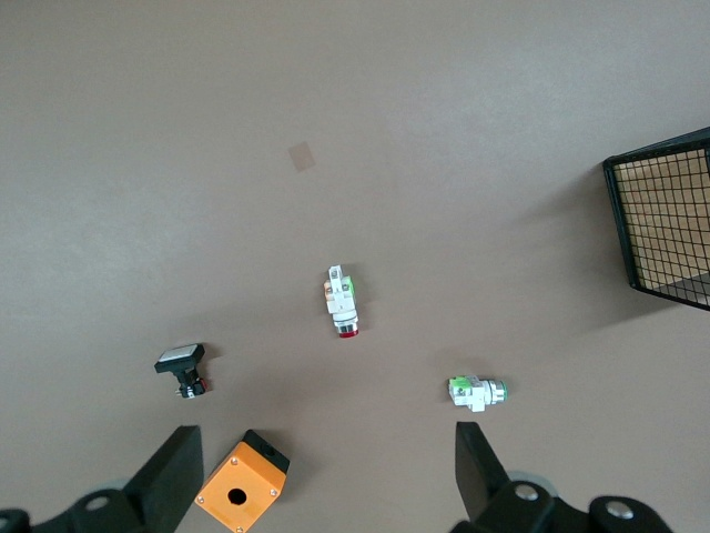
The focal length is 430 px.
Starting a slow downward pan at the top of the picture, which would a viewer see before the other: the white-and-green button at <477, 392> or the red button at <342, 302>?
the red button
Is it wrong to say that the red button at <342, 302> sits left of the black button at <183, 369> from the camera's point of view?
yes
If a robot wrongly reported which side of the red button at <342, 302> the black button at <183, 369> is on, what did it report, left or right?
right
Which way should the gripper drift, right or left, to steer clear of the white-and-green button at <477, 392>?
left
